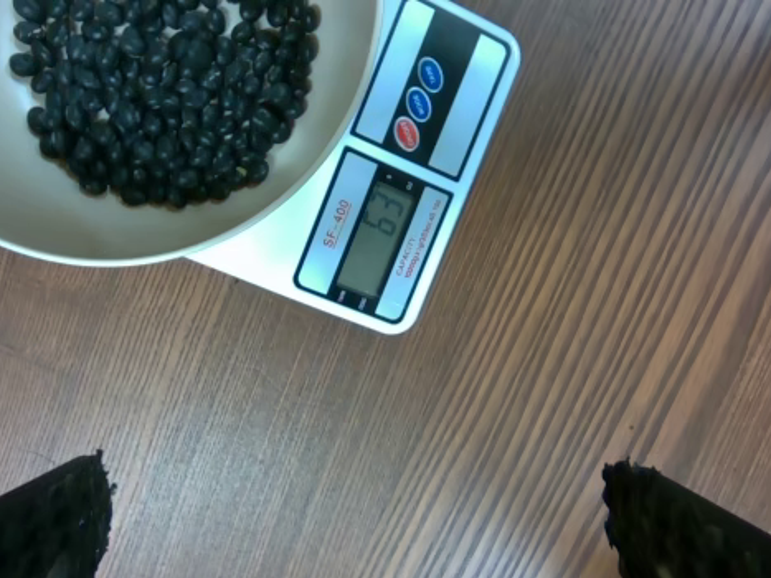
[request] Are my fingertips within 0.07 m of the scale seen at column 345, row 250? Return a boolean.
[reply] false
